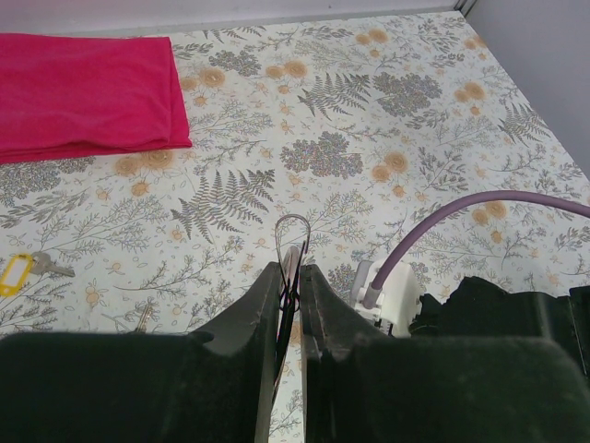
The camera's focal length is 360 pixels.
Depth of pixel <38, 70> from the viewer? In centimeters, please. ~47.9 cm
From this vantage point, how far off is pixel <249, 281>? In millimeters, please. ~448 mm
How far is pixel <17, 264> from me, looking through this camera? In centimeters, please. ~39.5 cm
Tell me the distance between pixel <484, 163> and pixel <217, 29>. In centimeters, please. ~52.4 cm
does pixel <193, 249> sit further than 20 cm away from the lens yep
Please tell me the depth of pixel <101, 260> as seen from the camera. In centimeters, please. ~41.9 cm
